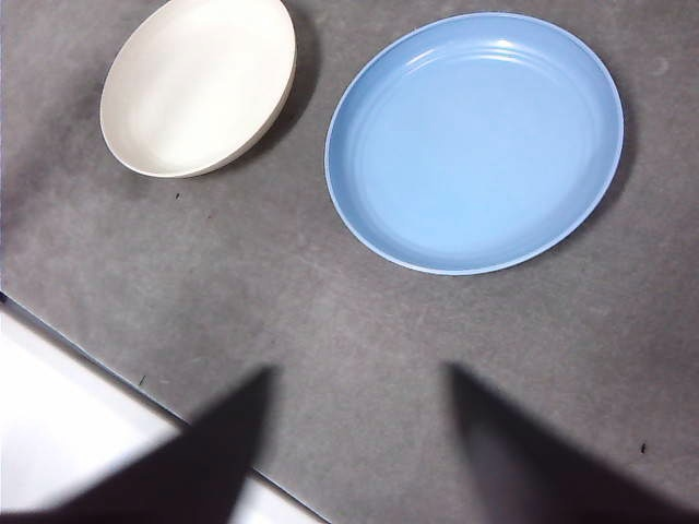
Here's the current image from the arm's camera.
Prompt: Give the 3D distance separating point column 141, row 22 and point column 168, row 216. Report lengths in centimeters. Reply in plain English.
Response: Close to 24.6 centimetres.

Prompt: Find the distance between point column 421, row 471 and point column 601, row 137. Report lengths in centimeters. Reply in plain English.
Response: The distance is about 24.3 centimetres.

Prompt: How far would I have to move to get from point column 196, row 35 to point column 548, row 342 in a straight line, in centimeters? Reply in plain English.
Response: I'd say 42.4 centimetres.

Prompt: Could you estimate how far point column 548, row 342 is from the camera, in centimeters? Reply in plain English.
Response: I'd say 30.6 centimetres.

